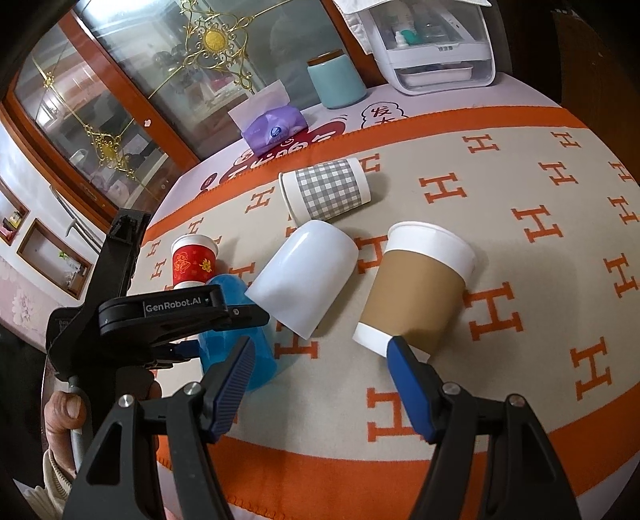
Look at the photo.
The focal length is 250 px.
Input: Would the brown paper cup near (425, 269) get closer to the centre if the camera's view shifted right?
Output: yes
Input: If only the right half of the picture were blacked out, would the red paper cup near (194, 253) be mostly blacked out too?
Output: no
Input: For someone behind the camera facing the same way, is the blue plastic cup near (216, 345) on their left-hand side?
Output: yes
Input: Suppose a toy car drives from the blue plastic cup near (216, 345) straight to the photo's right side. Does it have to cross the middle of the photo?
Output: yes
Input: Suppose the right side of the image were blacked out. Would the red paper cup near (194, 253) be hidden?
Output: no
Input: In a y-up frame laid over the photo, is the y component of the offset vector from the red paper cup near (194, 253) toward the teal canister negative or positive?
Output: positive
